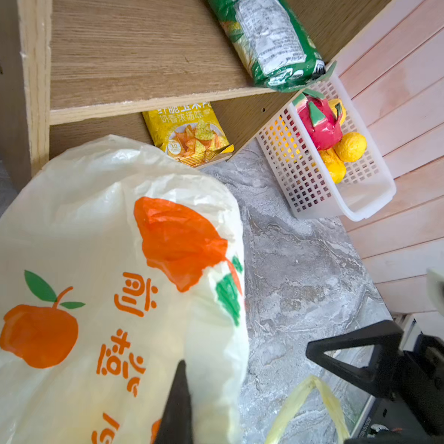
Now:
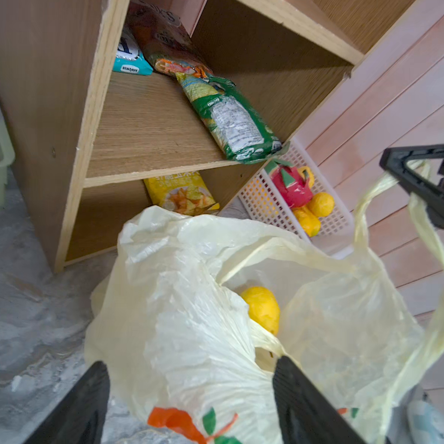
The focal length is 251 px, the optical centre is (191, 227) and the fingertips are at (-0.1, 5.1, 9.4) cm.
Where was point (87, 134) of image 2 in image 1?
[35, 27]
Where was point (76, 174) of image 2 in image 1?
[33, 100]
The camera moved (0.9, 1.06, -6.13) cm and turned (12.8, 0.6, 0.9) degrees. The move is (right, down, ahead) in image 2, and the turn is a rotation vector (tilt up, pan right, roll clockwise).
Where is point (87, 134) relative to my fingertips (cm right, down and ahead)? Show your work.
In image 1: (35, 27)
Lens distortion: small
Without the rotation = (35, 27) rotated by (-12.8, -0.6, -0.9) degrees = (50, 107)
Disparity in x = 50 - 87 = -37 px
Pixels from centre = 50 - 191 = -141 px
Depth = (focal length * move right - pixels from centre * move ahead) / disparity = (251 * 0.9 - (-141) * (-6.13)) / (-37) = (225.9 - 864.33) / (-37) = -638.43 / (-37) = 17.3 cm
Right of the camera ≈ -7.1 cm
Down from the camera ≈ -6.0 cm
From the fingertips = (right, down, depth) - fingertips = (-7.1, -6.0, 17.3) - (-0.1, 5.1, 9.4) = (-7.0, -11.1, 7.9) cm
Between the fingers? no
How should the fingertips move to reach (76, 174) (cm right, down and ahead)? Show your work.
In image 1: (33, 100)
Lens distortion: small
Without the rotation = (33, 100) rotated by (-12.8, -0.6, -0.9) degrees = (41, 166)
Disparity in x = 41 - 76 = -35 px
Pixels from centre = 41 - 191 = -150 px
Depth = (focal length * move right - pixels from centre * move ahead) / disparity = (251 * 0.9 - (-150) * (-6.13)) / (-35) = (225.9 - 919.5) / (-35) = -693.6 / (-35) = 19.8 cm
Right of the camera ≈ -9.0 cm
Down from the camera ≈ -4.0 cm
From the fingertips = (right, down, depth) - fingertips = (-9.0, -4.0, 19.8) - (-0.1, 5.1, 9.4) = (-8.9, -9.1, 10.4) cm
Between the fingers? no
